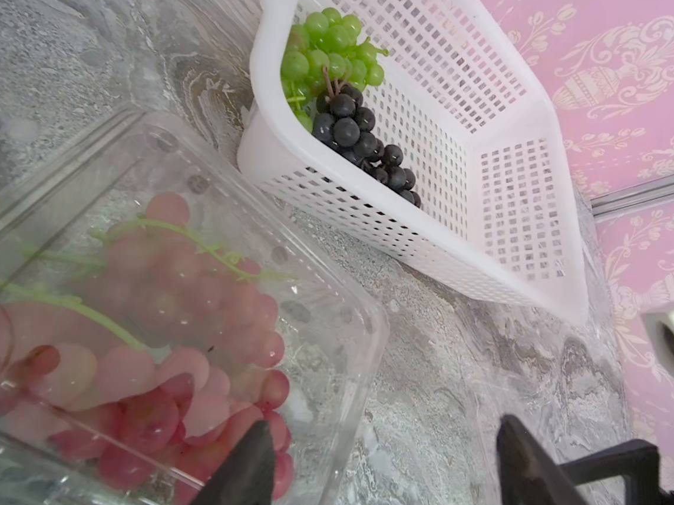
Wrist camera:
Input: Find the left/right offset of the white basket at pixel x=517, y=206 relative to the tips of the gripper. Give it in cm. Just the number. Positive means left.
Output: -14.6
Input: camera to the white basket at pixel x=517, y=206 distance pls
Give it in cm. Just the number.
Output: 44.6
